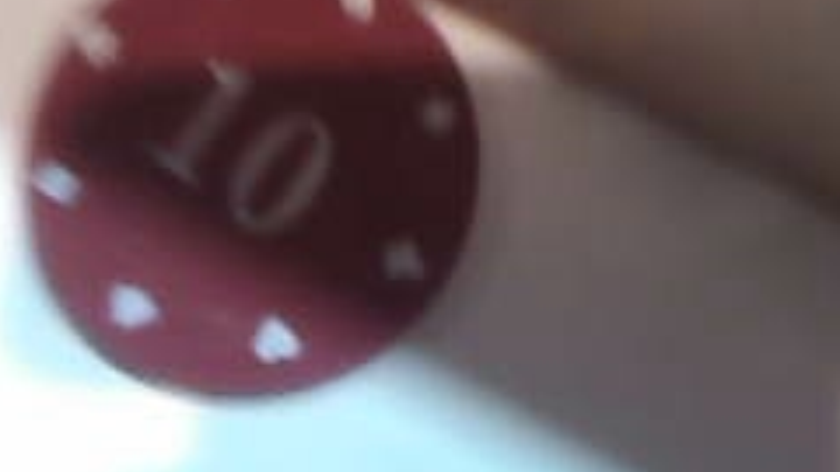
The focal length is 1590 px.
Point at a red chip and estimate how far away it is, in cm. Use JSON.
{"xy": [253, 162], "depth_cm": 13.2}
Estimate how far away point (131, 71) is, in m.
0.14
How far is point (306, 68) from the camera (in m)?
0.13
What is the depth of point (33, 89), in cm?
13.6
